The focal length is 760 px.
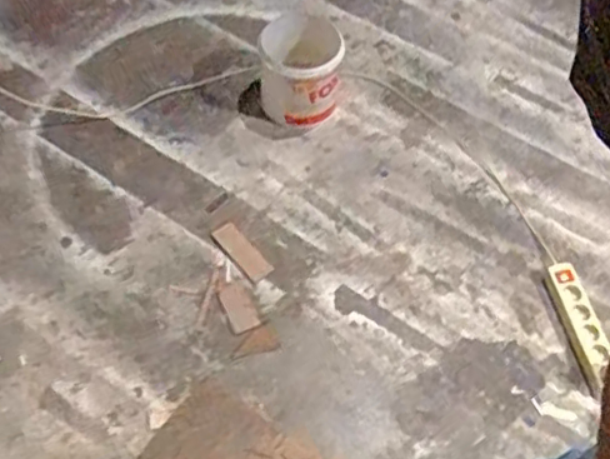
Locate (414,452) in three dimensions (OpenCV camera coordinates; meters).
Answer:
(0.202, 0.410, 1.397)

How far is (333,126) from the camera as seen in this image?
1.892 m

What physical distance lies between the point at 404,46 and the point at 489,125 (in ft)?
1.164

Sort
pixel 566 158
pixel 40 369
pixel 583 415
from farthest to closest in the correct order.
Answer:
pixel 566 158
pixel 40 369
pixel 583 415

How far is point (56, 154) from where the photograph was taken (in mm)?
2073

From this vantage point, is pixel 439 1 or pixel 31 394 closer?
pixel 31 394

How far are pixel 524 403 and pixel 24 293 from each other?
109.6 centimetres

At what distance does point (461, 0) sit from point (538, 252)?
83.7 cm

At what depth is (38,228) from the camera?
1864 mm

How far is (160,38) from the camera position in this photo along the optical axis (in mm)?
2342

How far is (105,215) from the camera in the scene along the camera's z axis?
1.881 meters

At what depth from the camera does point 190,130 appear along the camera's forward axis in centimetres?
202.3

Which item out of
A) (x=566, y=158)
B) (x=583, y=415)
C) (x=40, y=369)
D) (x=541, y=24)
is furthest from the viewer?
(x=541, y=24)

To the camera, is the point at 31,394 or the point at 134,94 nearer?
the point at 31,394

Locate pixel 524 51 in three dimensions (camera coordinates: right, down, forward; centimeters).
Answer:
(58.1, -47.0, 197.1)

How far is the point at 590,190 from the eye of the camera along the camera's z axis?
1704mm

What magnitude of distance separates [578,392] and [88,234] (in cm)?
115.2

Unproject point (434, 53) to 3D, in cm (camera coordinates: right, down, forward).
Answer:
(34.5, -47.0, 199.9)

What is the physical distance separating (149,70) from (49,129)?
1.067 feet

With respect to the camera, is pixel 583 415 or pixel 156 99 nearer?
pixel 583 415

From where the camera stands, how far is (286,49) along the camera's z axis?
1.987m

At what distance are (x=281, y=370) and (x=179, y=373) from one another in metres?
0.203

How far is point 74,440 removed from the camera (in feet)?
4.716
